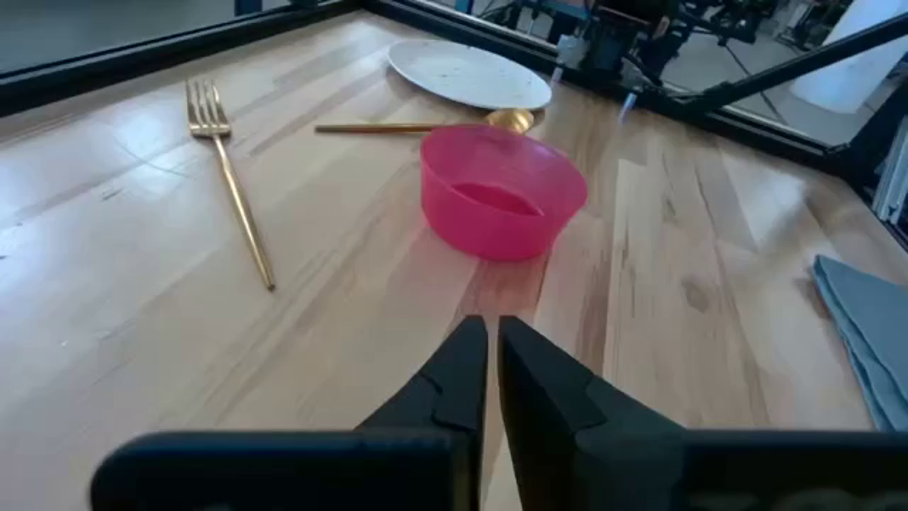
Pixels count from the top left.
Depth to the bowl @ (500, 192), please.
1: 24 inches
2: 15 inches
2
